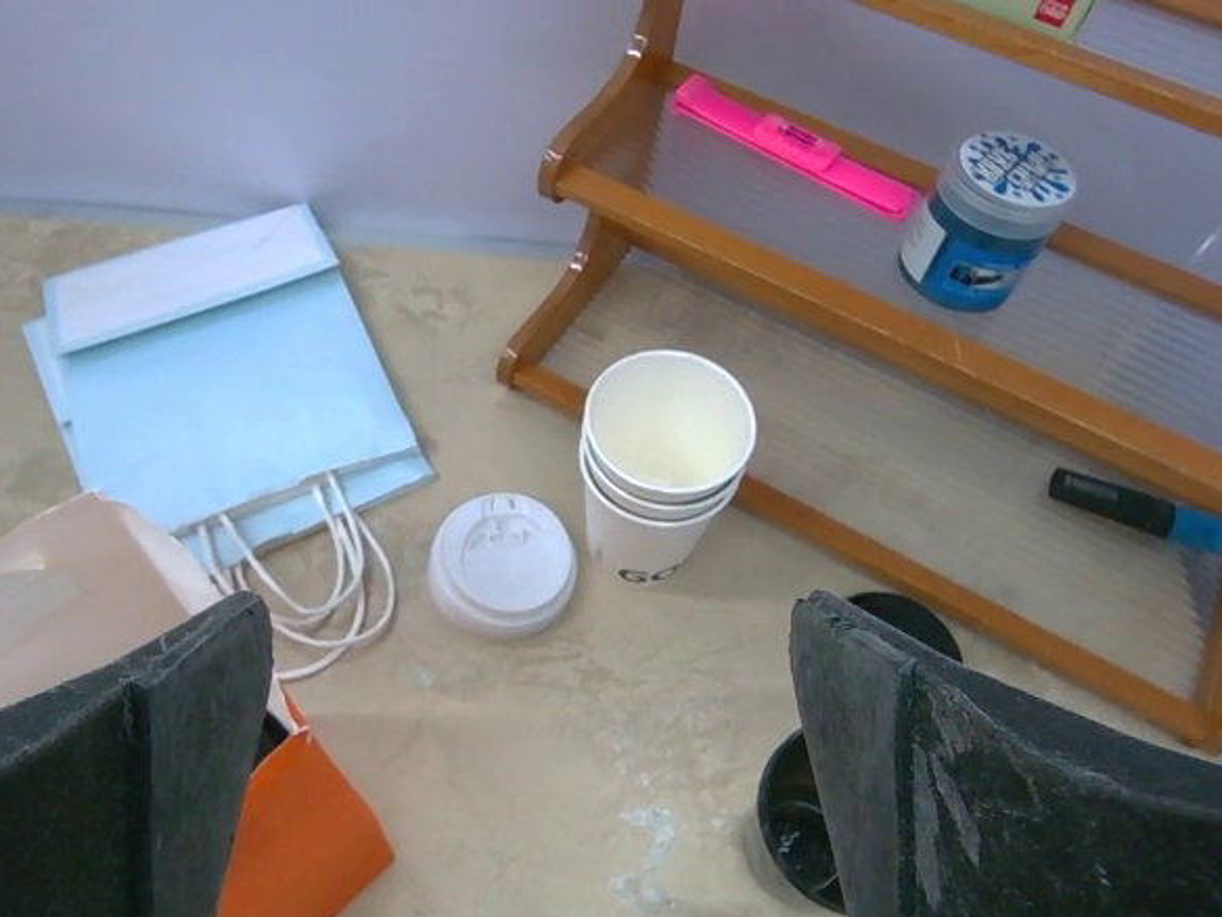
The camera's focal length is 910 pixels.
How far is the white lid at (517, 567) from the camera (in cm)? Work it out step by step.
Real size ≈ 8.7 cm
Edge pixels: (431, 553), (573, 576)
Size in the image = √((573 − 431)² + (576 − 553)²) = 144 px
Distance = focal length × real size / size in the image = 910 × 8.7 / 144 = 55.0 cm
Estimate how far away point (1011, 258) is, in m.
0.457
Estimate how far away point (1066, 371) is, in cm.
47.9
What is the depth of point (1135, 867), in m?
0.064
